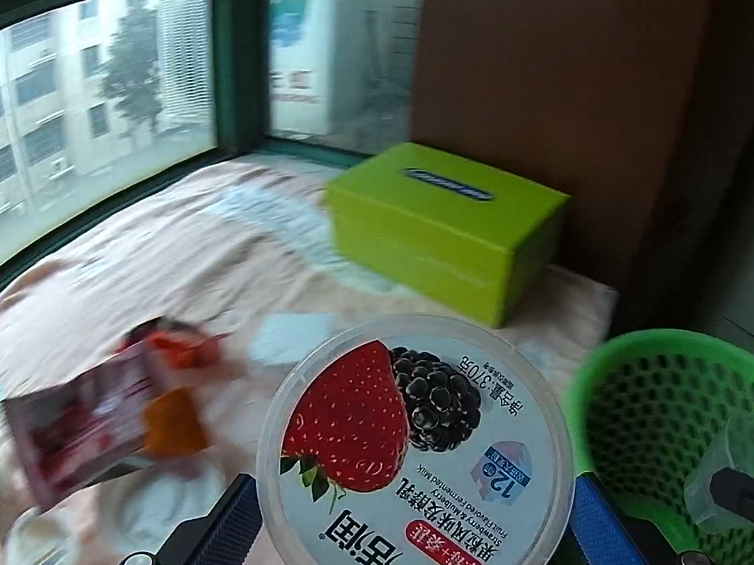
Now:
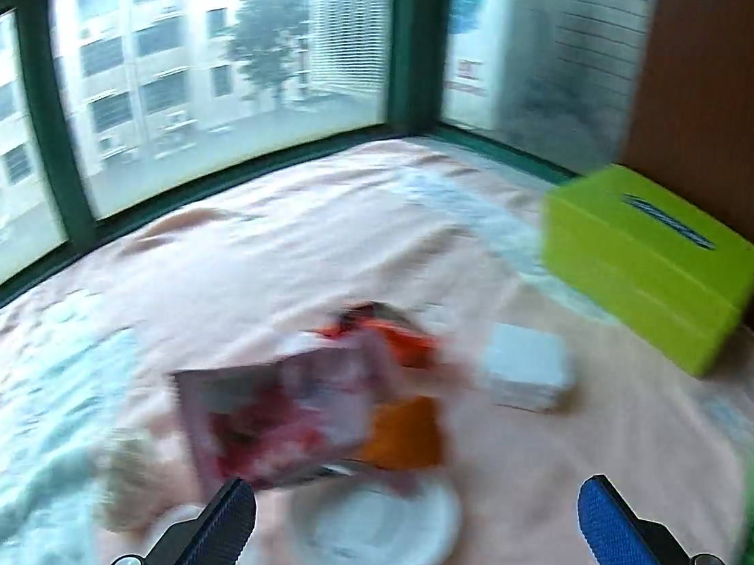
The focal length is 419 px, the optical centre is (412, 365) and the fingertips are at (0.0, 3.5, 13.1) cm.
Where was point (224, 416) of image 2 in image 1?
[41, 431]
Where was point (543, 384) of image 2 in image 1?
[310, 360]
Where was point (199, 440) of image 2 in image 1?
[25, 455]
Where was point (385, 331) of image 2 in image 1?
[157, 340]
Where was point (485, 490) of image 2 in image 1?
[253, 465]
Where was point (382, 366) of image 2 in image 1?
[154, 369]
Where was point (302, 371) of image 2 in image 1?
[93, 384]
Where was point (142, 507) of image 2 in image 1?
[3, 519]
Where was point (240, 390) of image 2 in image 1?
[50, 408]
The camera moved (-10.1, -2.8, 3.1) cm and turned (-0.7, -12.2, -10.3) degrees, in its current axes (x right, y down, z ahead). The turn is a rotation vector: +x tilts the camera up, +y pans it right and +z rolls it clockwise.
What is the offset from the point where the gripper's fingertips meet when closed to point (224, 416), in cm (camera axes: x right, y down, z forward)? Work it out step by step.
Match in image 1: (41, 431)
Lens distortion: too large to triangulate
Depth ≈ 20.5 cm
Right of the camera ≈ -10.0 cm
Down from the camera ≈ 2.7 cm
Offset = (right, down, depth) - fingertips = (-10.0, 2.7, 20.5) - (0.0, 3.5, 13.1) = (-10.0, -0.8, 7.4) cm
Between the fingers? no
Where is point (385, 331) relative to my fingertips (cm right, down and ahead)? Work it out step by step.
Match in image 1: (157, 340)
Lens distortion: too large to triangulate
Depth ≈ 27.5 cm
Right of the camera = (x - centre x) · depth / focal length = (385 - 412) · 27.5 / 419 = -1.8 cm
Down from the camera = (y - centre y) · depth / focal length = (331 - 365) · 27.5 / 419 = -2.2 cm
Offset = (right, down, depth) - fingertips = (-1.8, -2.2, 27.5) - (0.0, 3.5, 13.1) = (-1.8, -5.7, 14.4) cm
Between the fingers? no
